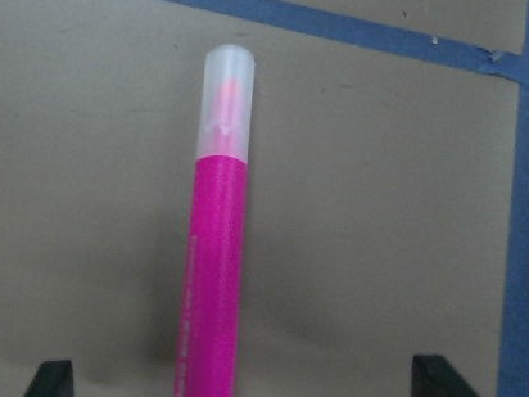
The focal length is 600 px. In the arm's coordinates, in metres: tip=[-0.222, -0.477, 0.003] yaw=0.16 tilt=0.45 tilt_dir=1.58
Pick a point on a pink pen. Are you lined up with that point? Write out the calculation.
Pink pen: at (208, 332)
Going straight down, the gripper lands at: (239, 377)
Error right in the image ≈ -0.008 m
Error up in the image ≈ 0.011 m
Image right, in the arm's axes = (cos(yaw), sin(yaw)) = (cos(0.16), sin(0.16)) = (0.987, 0.159)
Image up, in the arm's axes = (-sin(yaw), cos(yaw)) = (-0.159, 0.987)
Move = error right * image right + error up * image up = -0.008 * (0.987, 0.159) + 0.011 * (-0.159, 0.987) = (-0.010, 0.010) m
Target = tip + move = (-0.222, -0.477) + (-0.010, 0.010) = (-0.232, -0.467) m
Length of the move = sqrt((-0.010)^2 + 0.010^2) = 0.014 m
Lined up (within 0.02 m)? 0.014 < 0.02, so yes
